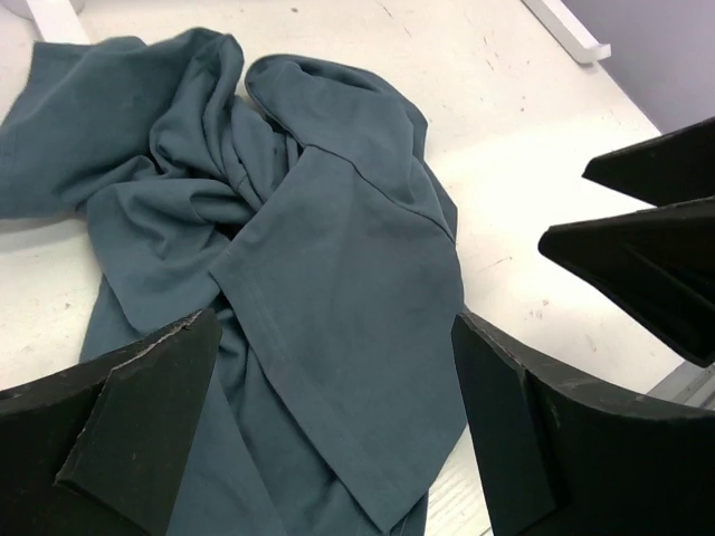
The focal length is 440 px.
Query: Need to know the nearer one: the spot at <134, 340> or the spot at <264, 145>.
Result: The spot at <134, 340> is closest.
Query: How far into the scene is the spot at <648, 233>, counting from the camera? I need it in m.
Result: It's 0.167 m away.
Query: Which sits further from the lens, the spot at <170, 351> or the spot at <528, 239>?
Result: It's the spot at <528, 239>.
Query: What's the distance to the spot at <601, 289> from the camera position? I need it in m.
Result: It's about 0.193 m away.
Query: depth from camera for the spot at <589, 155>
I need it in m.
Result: About 0.486 m.
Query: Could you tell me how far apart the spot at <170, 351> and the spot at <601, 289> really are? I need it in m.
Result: That's roughly 0.177 m.
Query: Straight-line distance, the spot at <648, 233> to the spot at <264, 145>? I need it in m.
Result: Around 0.215 m, point to point.
